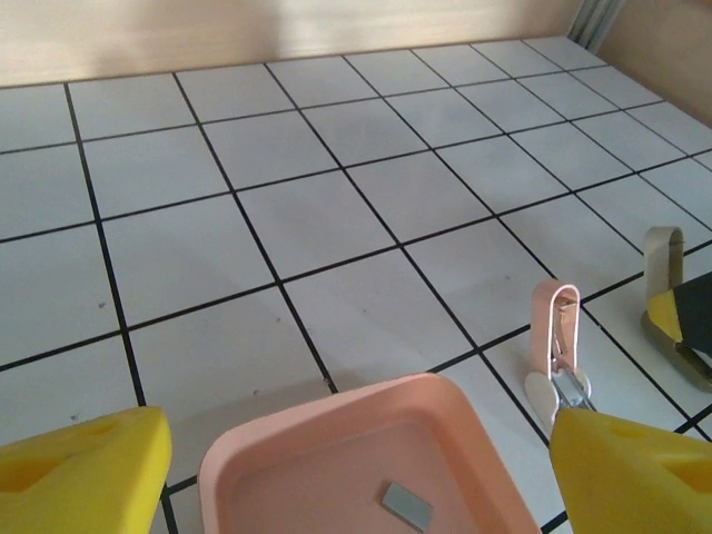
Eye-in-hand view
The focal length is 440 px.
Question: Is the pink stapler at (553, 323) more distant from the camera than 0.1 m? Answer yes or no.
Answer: yes

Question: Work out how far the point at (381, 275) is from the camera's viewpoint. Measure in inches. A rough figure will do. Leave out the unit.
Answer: 13

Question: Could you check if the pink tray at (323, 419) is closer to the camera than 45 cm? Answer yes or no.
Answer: yes

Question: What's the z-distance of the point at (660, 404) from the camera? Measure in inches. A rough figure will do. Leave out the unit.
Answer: 11

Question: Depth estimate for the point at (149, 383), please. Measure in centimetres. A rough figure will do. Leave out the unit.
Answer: 25

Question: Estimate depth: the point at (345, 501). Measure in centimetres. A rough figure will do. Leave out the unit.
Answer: 22

